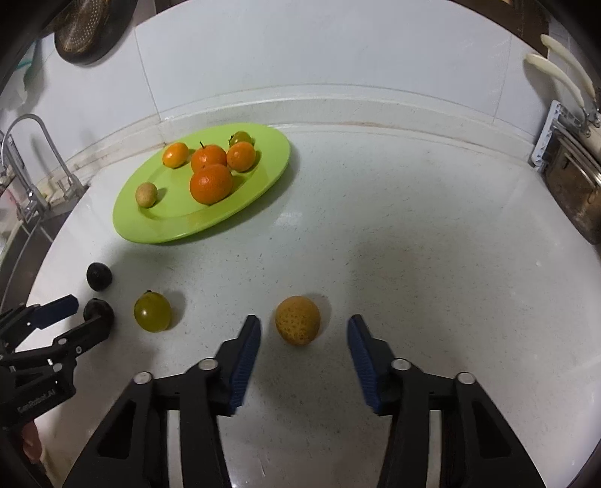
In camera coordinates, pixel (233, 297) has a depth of 0.151 meters.
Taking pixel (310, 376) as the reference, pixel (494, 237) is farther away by 0.049 meters.
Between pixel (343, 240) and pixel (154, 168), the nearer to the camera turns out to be pixel (343, 240).
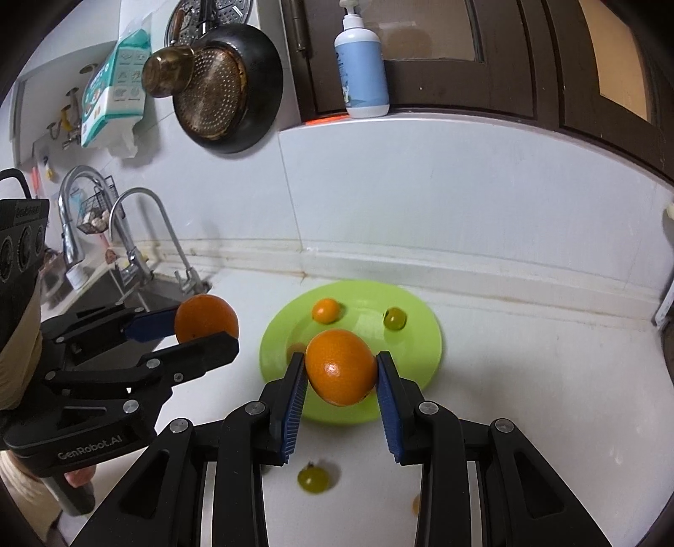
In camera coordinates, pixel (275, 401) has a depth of 0.082 meters.
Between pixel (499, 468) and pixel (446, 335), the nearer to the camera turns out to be pixel (499, 468).
